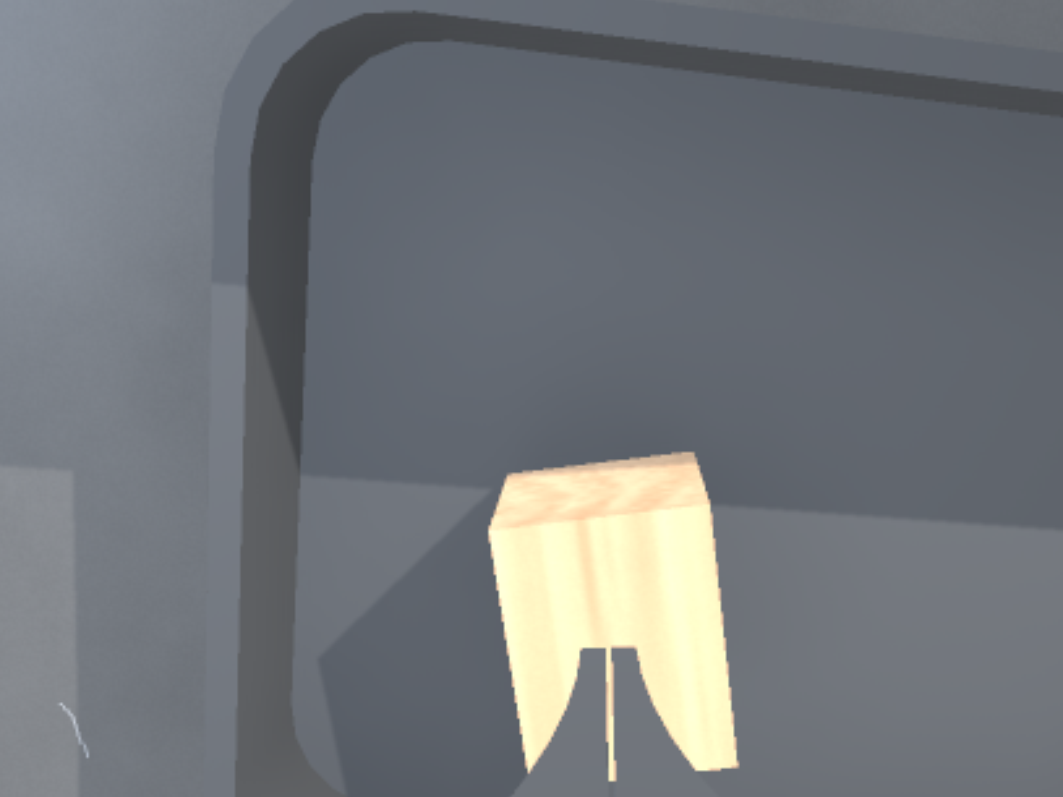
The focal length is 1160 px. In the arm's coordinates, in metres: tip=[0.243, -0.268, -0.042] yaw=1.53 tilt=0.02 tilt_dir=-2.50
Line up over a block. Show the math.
Block: pixel (615, 589)
Spot straight below the gripper: (609, 572)
Offset right in the image ≈ 0.001 m
Offset up in the image ≈ -0.003 m
Image right, in the arm's axes = (cos(yaw), sin(yaw)) = (cos(1.53), sin(1.53)) = (0.041, 0.999)
Image up, in the arm's axes = (-sin(yaw), cos(yaw)) = (-0.999, 0.041)
Move = offset right * image right + offset up * image up = 0.001 * (0.041, 0.999) + (-0.003) * (-0.999, 0.041) = (0.003, 0.001) m
Goal = tip + move = (0.243, -0.268) + (0.003, 0.001) = (0.246, -0.267) m
Length of the move = sqrt(0.003^2 + 0.001^2) = 0.003 m
Already lined up (within 0.02 m)? 0.003 < 0.02, so yes
